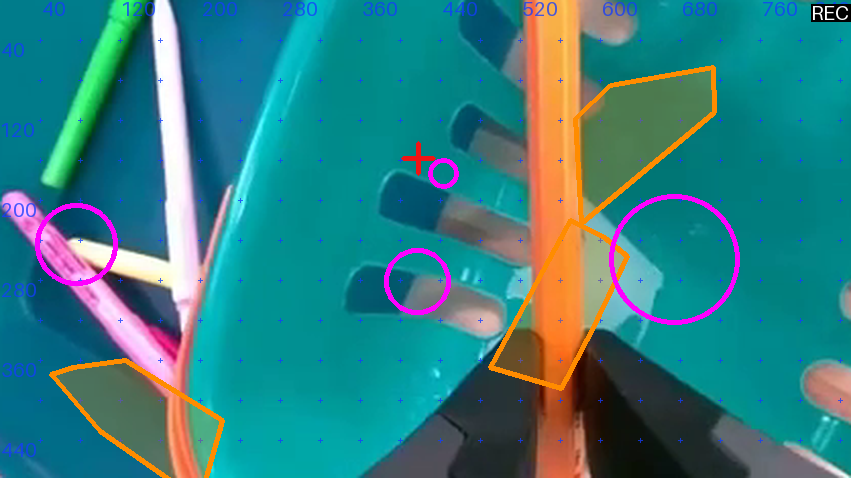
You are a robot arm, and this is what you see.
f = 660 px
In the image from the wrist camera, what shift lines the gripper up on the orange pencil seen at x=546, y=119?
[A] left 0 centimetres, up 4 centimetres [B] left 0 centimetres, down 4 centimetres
[A] left 0 centimetres, up 4 centimetres
